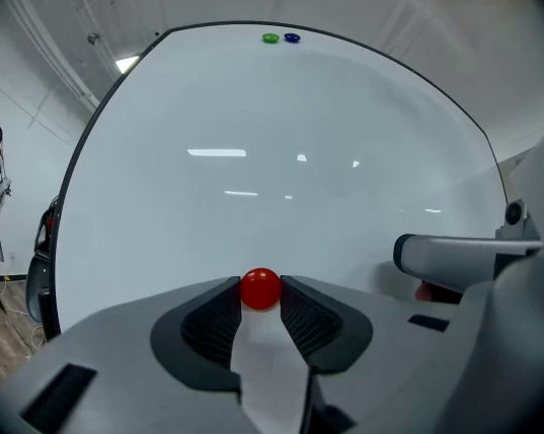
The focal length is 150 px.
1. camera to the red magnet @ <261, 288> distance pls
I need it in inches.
4.6 inches
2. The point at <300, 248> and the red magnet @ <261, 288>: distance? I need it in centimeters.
4.4 centimeters
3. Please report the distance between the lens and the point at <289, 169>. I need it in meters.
0.126 meters
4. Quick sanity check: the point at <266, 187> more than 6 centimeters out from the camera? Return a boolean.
true
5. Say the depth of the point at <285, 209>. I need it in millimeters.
120 millimeters
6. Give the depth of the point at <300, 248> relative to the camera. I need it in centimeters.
11.7 centimeters
